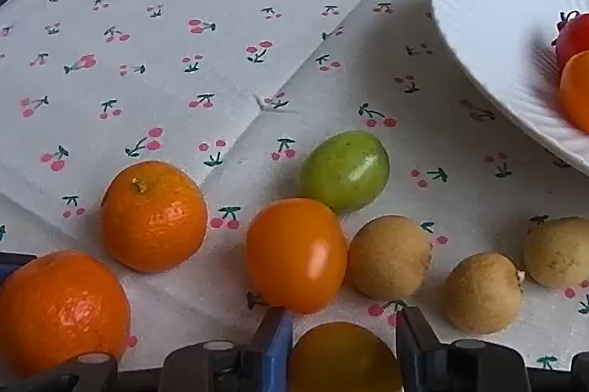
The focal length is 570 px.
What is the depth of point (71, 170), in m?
0.22
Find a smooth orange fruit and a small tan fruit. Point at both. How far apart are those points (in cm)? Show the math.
Smooth orange fruit: pixel (154, 212), depth ≈ 17.1 cm
Small tan fruit: pixel (392, 250), depth ≈ 17.2 cm
Difference in the image plane ≈ 7.5 cm
Depth difference = 17.2 - 17.1 = 0.1 cm
Distance = √(difference in the image plane² + depth difference²) = √(7.5² + 0.1²) = 7.5 cm
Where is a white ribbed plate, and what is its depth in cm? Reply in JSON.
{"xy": [499, 1], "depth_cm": 26.0}
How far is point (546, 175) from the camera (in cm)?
22.4
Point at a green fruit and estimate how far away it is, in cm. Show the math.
Position in the image: (345, 174)
Edge pixels: (312, 152), (383, 188)
Apparent size = √((383 - 312)² + (188 - 152)²) = 80 px
Actual size ≈ 2.8 cm
Depth = focal length × actual size / apparent size = 570 × 2.8 / 80 = 19.9 cm
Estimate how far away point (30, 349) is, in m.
0.13
